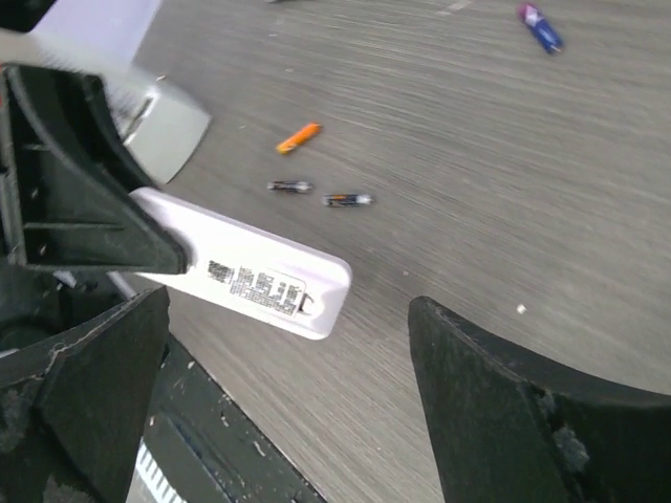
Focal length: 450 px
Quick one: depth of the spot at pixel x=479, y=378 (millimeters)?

92

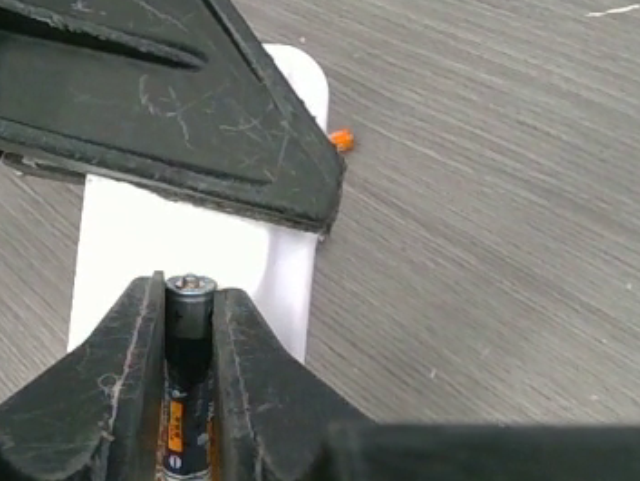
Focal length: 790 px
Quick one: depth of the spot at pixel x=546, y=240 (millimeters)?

355

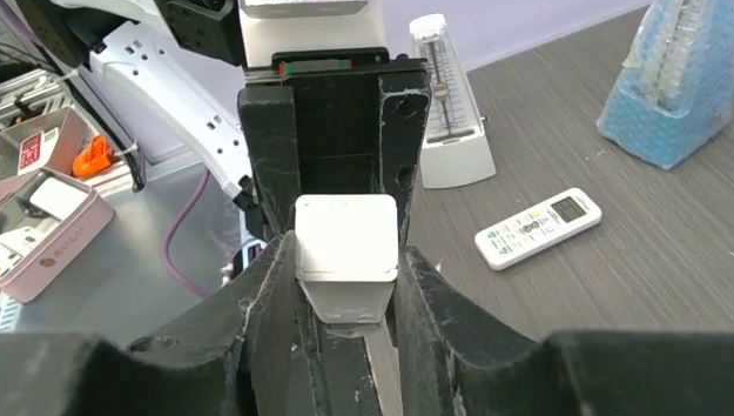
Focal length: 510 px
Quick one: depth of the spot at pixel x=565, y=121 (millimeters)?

661

